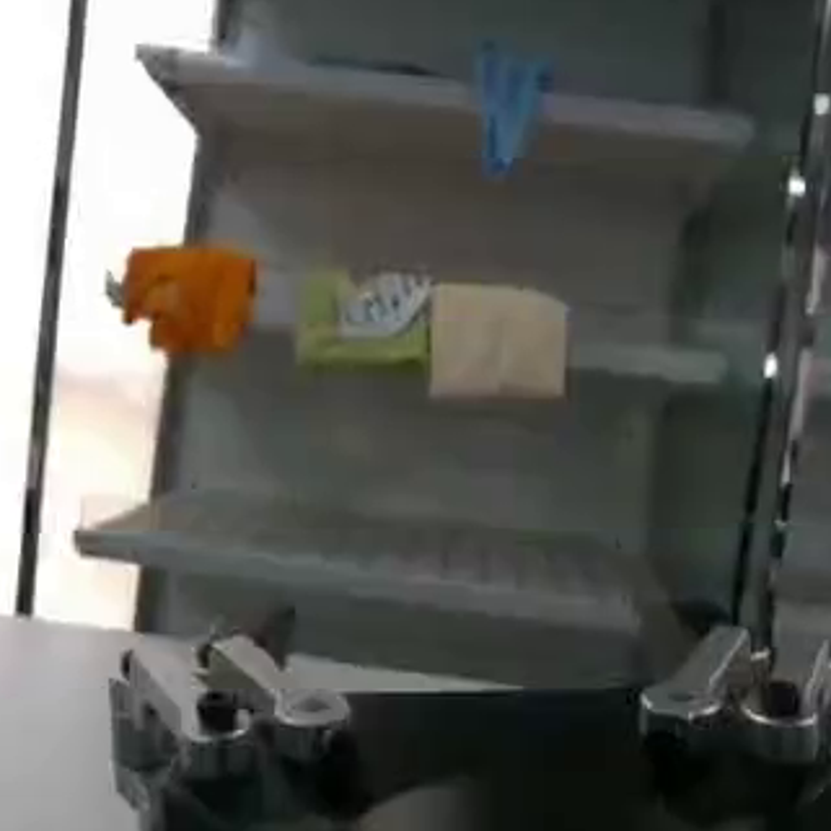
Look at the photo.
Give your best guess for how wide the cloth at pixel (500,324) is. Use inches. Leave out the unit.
7
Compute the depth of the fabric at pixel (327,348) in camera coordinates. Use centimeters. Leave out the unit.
119
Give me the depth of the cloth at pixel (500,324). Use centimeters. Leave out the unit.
120
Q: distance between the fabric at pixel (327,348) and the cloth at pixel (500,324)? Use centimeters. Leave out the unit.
24
